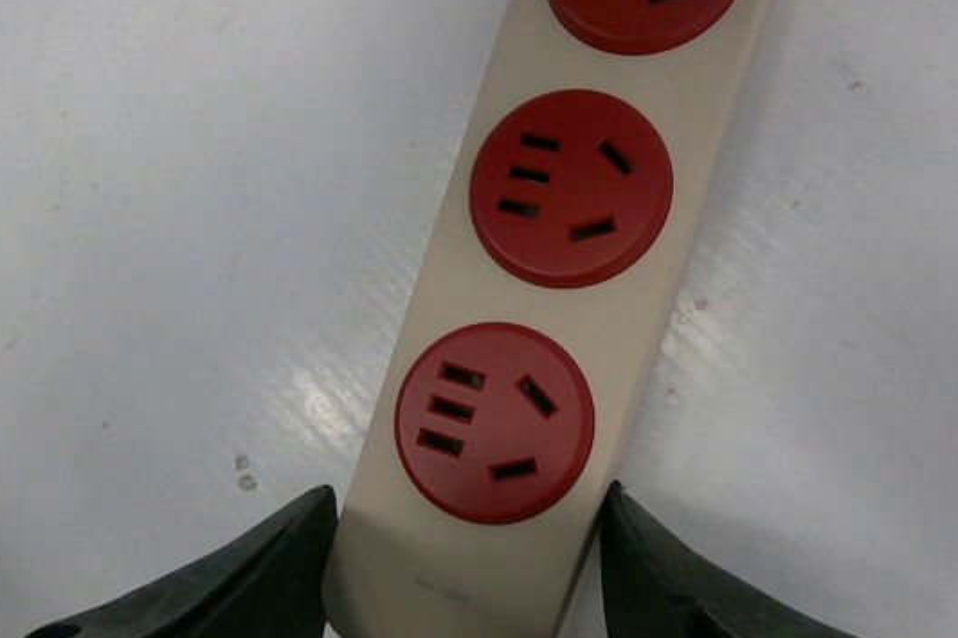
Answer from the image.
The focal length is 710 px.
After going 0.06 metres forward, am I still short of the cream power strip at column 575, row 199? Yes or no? no
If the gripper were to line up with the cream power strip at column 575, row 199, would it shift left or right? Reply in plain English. For alignment with the cream power strip at column 575, row 199, the direction of travel is right.
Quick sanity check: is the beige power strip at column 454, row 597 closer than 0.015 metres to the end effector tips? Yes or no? no
